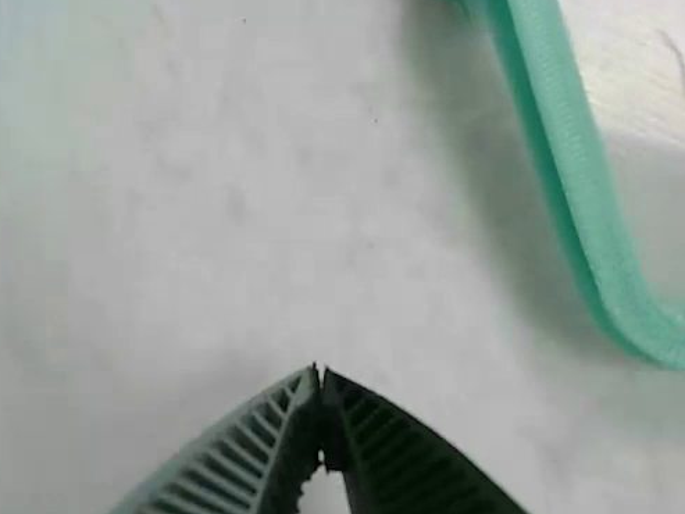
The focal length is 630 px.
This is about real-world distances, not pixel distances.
Q1. Pixel (288, 47) is how far from pixel (357, 67)? Roughly is fine.
A1. 2 cm

Q2. Report the depth value at pixel (345, 61). Roughly is fine.
A2. 17 cm

Q3. Estimate depth: pixel (288, 47). Roughly is fine.
A3. 17 cm

Q4. Camera distance of pixel (97, 163)? Roughly is fine.
A4. 17 cm

Q5. What's the spatial distance between pixel (142, 209) and pixel (345, 61)? Roughly is fine.
A5. 7 cm

Q6. How far is pixel (97, 163) to pixel (318, 152)? Roughly is fine.
A6. 6 cm

